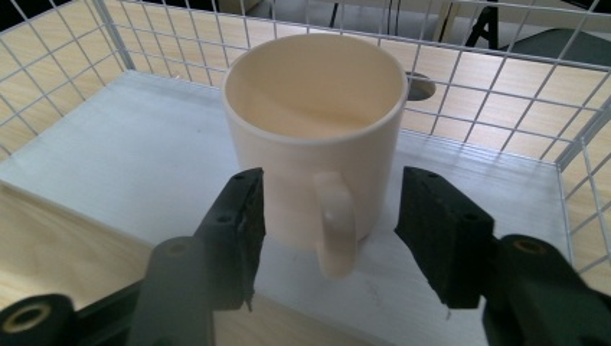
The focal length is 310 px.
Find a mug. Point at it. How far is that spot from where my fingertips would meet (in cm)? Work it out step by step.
Where the fingertips would meet: at (329, 190), depth ≈ 11.2 cm
Mug: at (314, 87), depth ≈ 18.3 cm
Ahead = object depth - fingertip depth = 18.3 - 11.2 = 7.1 cm
Right of the fingertips ≈ -0.3 cm
Down from the fingertips ≈ -5.6 cm
Total distance = √(ahead² + right² + down²) = √(7.1² + (-0.3)² + (-5.6)²) = 9.0 cm
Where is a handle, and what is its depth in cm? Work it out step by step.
Location: (336, 248)
Opposite edges: (334, 171), (338, 277)
Size in pixels = √((338 - 334)² + (277 - 171)²) = 106 px
Real size ≈ 4.2 cm
Depth = focal length · real size / size in pixels = 310 · 4.2 / 106 = 12.3 cm
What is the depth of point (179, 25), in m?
0.424
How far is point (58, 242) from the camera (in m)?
0.213
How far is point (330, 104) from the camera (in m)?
0.188
